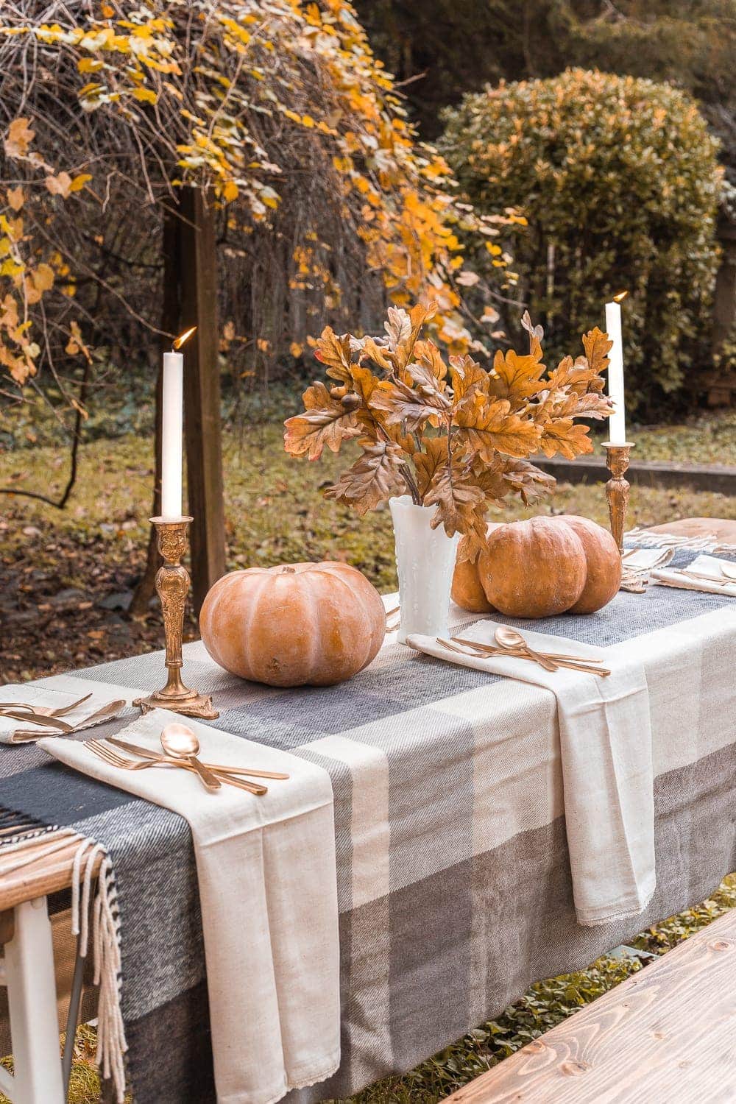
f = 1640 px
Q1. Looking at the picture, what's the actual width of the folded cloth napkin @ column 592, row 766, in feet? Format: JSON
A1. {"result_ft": 0.4}

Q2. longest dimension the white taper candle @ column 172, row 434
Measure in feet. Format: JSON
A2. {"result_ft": 0.6}

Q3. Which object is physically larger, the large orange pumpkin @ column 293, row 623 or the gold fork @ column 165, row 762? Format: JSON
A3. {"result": "large orange pumpkin"}

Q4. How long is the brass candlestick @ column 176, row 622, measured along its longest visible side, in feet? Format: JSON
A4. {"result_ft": 0.8}

